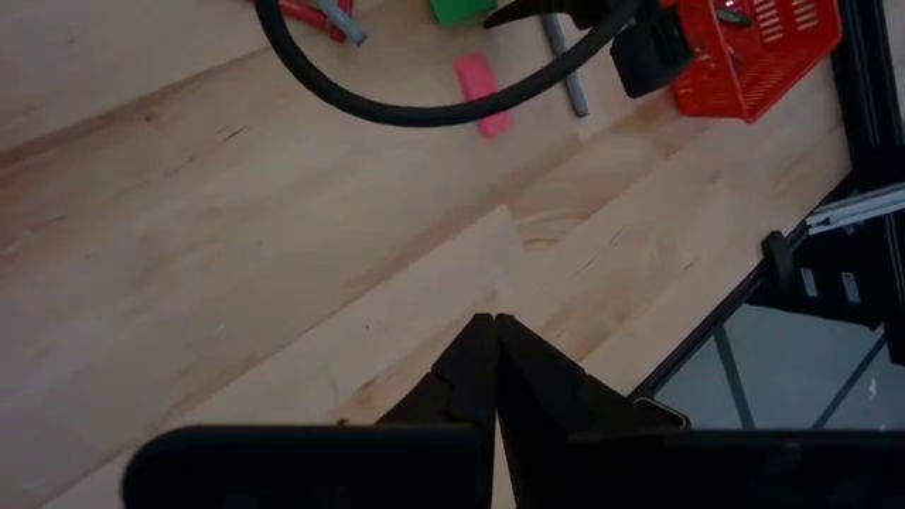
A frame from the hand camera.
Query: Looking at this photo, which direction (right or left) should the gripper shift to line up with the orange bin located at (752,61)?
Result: right
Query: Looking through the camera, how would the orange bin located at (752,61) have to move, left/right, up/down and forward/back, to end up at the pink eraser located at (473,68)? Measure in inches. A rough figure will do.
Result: 10 left, 2 down, 5 back
